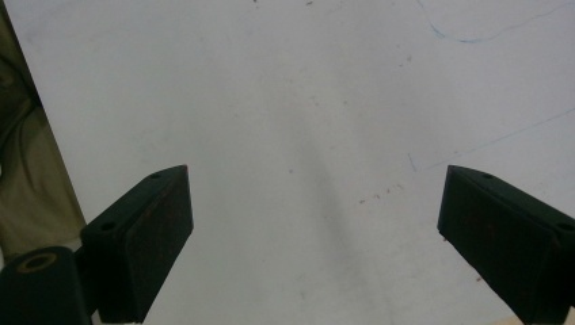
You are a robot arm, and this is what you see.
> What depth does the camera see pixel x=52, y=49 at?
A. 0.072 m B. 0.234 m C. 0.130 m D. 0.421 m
B.
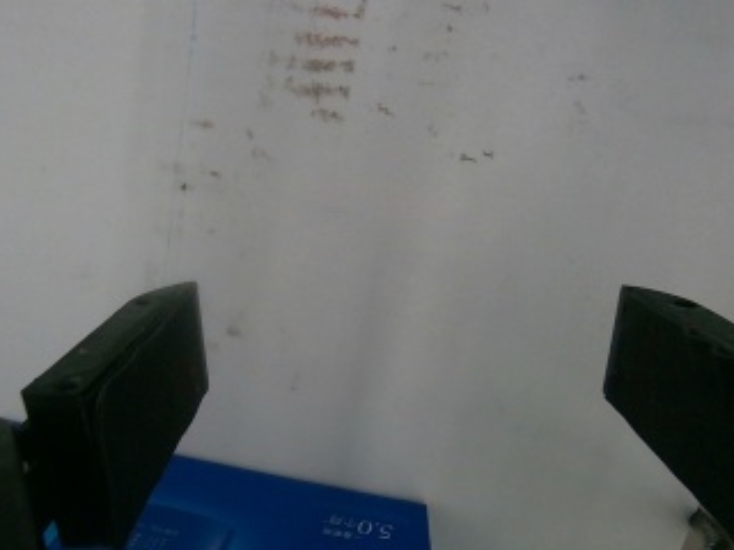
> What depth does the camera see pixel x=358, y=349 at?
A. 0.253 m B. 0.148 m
A.
